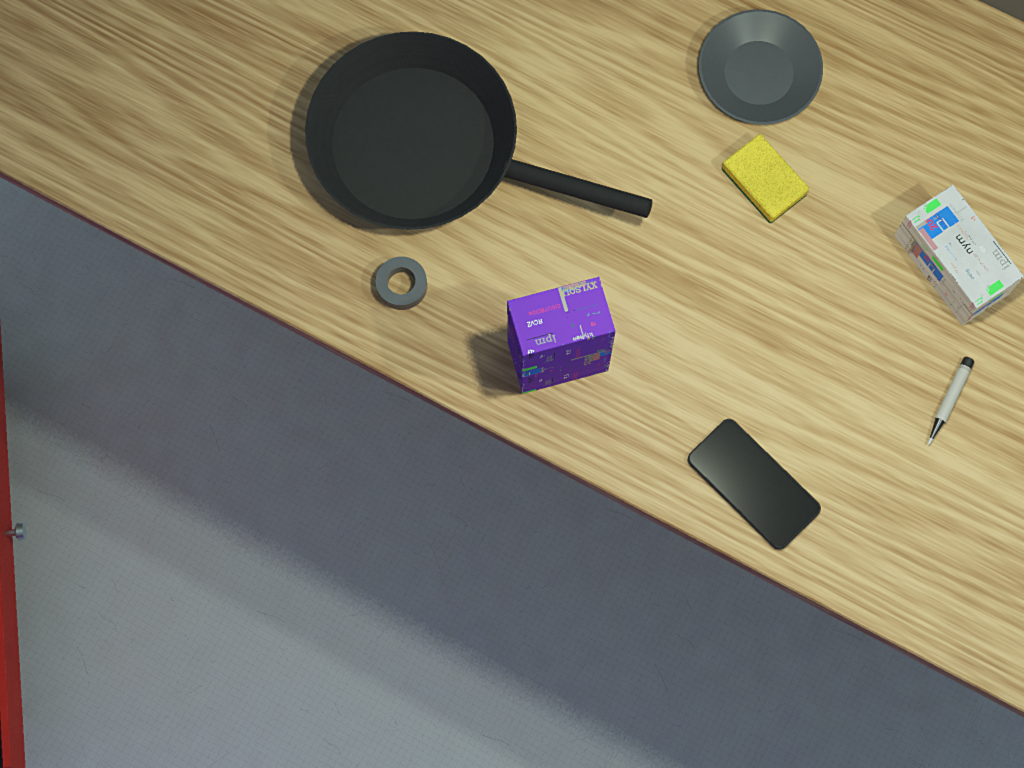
Give me the depth of the marker at 951,395. Report lengths in feet.
6.9 ft
camera to the box at 560,334 distance pls
Report lengths in feet.
6.5 ft
Figure out whether point 485,520 or the sponge at 765,178 is nearer the camera.
the sponge at 765,178
Relative to the camera, is the plate at 761,66 farther off than point 119,418?
no
At what distance from the camera does point 767,56 appear in feet?
7.3 ft
Between point 262,601 and point 941,272, which is at greater depth?
point 262,601
